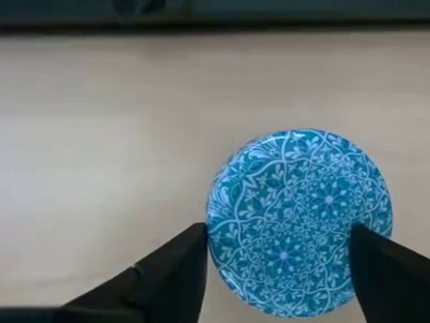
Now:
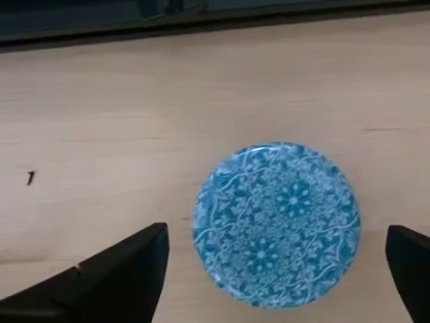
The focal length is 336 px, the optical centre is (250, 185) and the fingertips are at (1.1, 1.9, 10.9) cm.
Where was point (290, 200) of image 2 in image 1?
[326, 198]
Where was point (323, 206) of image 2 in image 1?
[358, 210]
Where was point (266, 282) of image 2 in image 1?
[284, 287]
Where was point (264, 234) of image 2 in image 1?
[290, 233]
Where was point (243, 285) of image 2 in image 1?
[259, 288]
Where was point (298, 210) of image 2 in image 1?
[331, 211]
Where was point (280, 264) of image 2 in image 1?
[302, 268]
